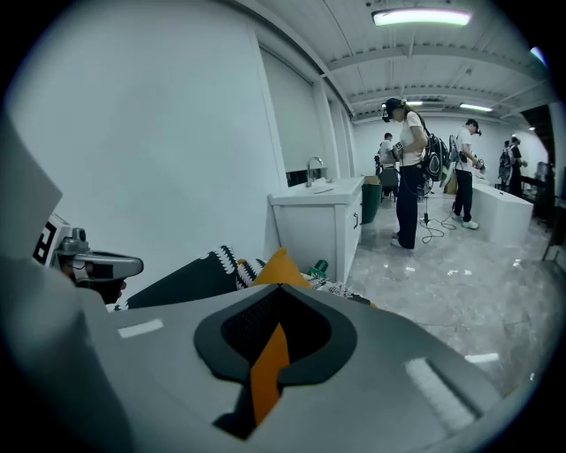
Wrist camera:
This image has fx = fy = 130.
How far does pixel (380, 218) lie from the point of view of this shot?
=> I'd say 204.3 cm.
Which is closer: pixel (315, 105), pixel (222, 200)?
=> It looks like pixel (222, 200) is nearer.
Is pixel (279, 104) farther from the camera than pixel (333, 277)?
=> yes
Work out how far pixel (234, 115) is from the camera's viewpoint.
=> Somewhere near 64.1 cm.
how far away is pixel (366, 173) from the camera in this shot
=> Roughly 389.2 cm from the viewpoint.
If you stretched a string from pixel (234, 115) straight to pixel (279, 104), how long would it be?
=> Roughly 77.2 cm in a straight line.
